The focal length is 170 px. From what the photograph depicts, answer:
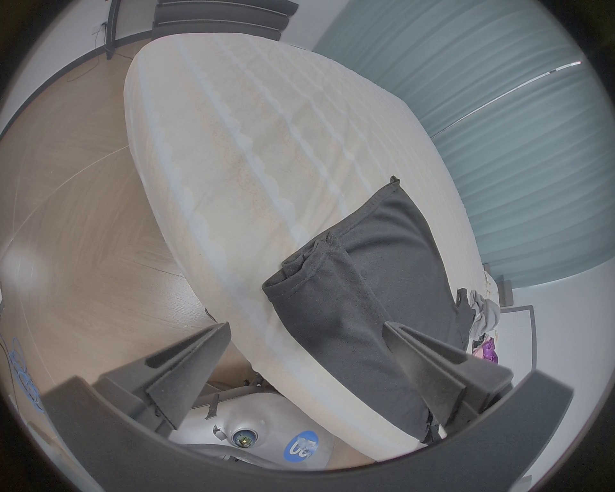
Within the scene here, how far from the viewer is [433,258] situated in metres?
0.310

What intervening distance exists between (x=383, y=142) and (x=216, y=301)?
17.05 inches

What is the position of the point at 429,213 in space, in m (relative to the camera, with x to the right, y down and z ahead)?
(0.312, -0.083, 0.364)

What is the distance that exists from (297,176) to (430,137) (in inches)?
64.05

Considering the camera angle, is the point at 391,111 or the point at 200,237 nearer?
the point at 200,237

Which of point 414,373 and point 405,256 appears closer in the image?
point 414,373

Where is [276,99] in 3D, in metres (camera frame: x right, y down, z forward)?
(-0.043, -0.210, 0.188)

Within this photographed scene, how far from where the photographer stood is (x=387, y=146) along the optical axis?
13.12 inches

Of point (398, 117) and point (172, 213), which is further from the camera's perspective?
point (398, 117)

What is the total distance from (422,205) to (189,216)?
450mm

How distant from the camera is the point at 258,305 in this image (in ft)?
0.430

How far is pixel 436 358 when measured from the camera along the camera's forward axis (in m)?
0.048

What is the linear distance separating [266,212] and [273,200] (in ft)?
0.050

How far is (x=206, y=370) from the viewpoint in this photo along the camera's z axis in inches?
2.53

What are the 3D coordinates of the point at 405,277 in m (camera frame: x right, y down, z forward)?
(0.155, 0.048, 0.236)

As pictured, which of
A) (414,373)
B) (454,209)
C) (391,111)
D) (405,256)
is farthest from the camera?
(454,209)

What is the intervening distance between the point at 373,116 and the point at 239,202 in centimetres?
43.9

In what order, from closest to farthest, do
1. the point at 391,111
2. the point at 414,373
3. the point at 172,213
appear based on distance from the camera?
the point at 414,373, the point at 172,213, the point at 391,111

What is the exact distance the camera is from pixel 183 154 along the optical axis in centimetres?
11.9

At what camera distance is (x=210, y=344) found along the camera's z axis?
71 mm

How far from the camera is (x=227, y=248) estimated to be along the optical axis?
128mm

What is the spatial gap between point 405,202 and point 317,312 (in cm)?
25.7

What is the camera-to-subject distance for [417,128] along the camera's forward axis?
667 millimetres
